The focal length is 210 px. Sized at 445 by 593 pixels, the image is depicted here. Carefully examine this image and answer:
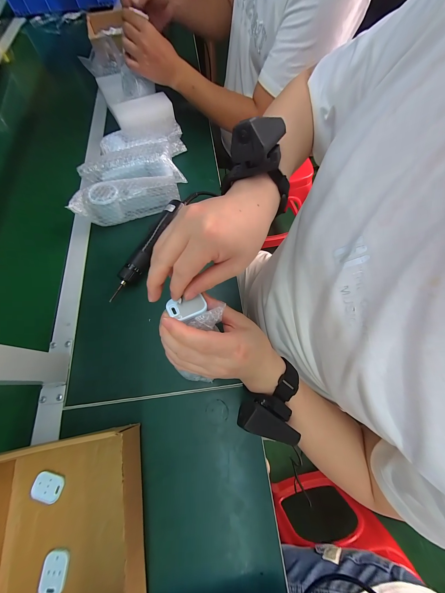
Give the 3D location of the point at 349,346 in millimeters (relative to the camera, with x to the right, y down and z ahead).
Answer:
(130, 52, 217)

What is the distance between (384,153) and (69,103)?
1601mm

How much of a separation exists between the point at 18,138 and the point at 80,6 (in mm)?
790

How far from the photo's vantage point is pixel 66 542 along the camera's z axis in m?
0.261

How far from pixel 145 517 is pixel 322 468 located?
0.240 meters

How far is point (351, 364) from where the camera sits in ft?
0.710

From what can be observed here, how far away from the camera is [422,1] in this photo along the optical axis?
179 mm

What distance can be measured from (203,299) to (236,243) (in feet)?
0.227

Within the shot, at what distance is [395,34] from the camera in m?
0.190

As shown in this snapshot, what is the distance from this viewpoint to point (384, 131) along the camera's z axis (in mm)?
187

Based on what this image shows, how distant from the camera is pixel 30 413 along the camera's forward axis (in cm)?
31.5

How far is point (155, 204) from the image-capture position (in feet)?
1.424

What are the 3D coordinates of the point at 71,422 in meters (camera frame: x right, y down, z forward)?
(-0.228, 0.191, 0.312)

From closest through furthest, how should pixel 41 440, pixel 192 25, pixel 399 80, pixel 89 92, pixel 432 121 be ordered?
pixel 432 121
pixel 399 80
pixel 41 440
pixel 192 25
pixel 89 92

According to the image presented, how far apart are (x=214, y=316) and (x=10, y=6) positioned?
1.965m

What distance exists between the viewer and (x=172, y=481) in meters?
0.281

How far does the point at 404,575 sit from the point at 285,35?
107.4cm

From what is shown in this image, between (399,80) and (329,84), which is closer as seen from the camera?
(399,80)

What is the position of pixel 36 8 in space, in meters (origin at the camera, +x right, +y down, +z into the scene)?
(-0.926, -1.429, 1.043)

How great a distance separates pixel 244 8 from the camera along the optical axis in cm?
52.5

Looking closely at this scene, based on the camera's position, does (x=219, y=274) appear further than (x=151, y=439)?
No

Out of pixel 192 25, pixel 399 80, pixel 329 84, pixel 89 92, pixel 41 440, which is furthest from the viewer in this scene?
pixel 89 92
